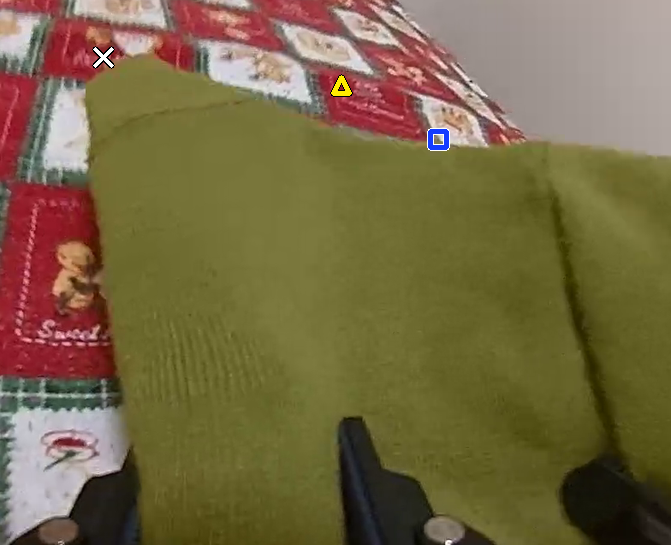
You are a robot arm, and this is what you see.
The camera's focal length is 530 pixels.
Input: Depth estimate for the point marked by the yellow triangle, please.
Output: about 41.2 cm
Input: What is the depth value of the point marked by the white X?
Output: about 28.1 cm
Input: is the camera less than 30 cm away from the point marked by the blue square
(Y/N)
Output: N
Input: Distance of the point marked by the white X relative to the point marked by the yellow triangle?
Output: about 19.5 cm
